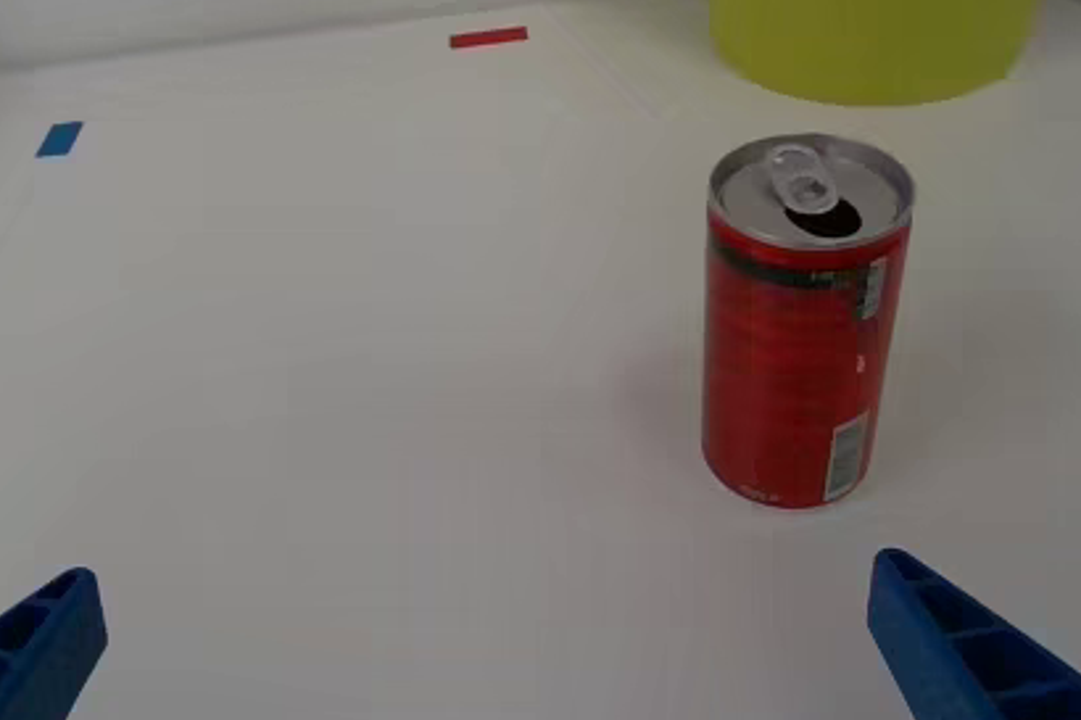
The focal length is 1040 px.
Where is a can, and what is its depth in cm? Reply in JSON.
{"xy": [802, 275], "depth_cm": 25.8}
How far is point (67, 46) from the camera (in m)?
0.631
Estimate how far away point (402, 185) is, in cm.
48.2
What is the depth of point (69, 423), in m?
0.376
